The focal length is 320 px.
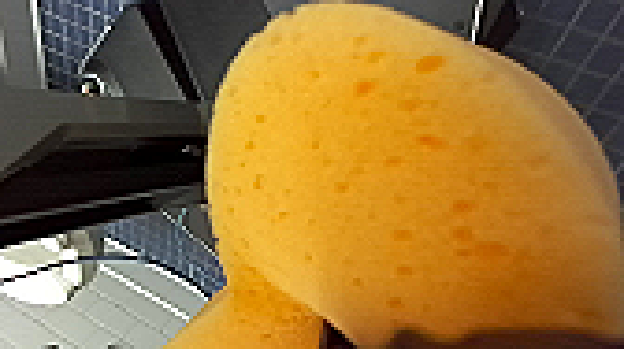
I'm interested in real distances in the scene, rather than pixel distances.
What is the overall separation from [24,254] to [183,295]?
0.65m

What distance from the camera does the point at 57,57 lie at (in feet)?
3.23

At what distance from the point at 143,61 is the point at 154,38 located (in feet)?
0.15

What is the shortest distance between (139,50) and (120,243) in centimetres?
95.3

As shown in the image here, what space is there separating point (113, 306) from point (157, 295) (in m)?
0.14

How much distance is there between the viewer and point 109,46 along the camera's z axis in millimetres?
551

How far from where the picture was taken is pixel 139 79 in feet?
1.79

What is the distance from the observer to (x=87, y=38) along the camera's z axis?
3.000ft

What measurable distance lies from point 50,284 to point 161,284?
2.031 feet

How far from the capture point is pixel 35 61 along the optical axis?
3.295 ft

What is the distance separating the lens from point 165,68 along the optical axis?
1.688ft

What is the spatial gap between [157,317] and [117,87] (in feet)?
2.81

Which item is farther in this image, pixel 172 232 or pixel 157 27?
pixel 172 232

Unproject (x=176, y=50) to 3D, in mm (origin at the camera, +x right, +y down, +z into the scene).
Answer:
(-207, -209, 529)

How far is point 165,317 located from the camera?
112.0cm

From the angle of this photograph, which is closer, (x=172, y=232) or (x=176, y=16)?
(x=176, y=16)

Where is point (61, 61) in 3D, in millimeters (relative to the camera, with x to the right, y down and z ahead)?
(-741, -357, 987)

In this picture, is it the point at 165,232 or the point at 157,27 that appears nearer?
the point at 157,27

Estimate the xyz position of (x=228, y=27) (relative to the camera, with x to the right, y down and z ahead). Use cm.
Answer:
(-11.1, -22.2, 47.9)

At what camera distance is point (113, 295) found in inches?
43.46

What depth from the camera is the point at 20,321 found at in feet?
3.15
